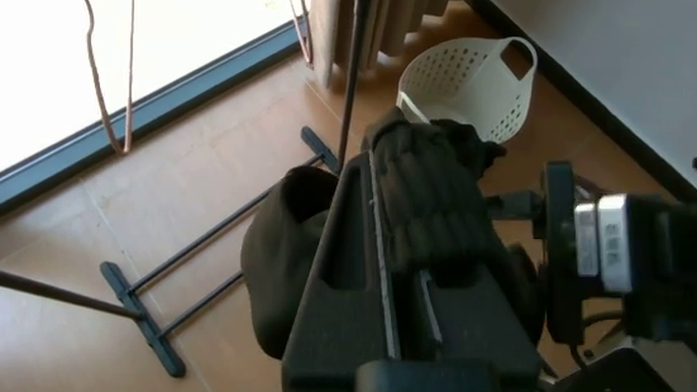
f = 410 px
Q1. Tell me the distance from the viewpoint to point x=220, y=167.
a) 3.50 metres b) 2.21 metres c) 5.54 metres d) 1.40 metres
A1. d) 1.40 metres

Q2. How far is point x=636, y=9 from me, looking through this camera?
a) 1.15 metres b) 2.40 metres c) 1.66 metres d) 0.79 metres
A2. a) 1.15 metres

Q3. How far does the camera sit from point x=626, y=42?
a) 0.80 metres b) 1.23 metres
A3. b) 1.23 metres

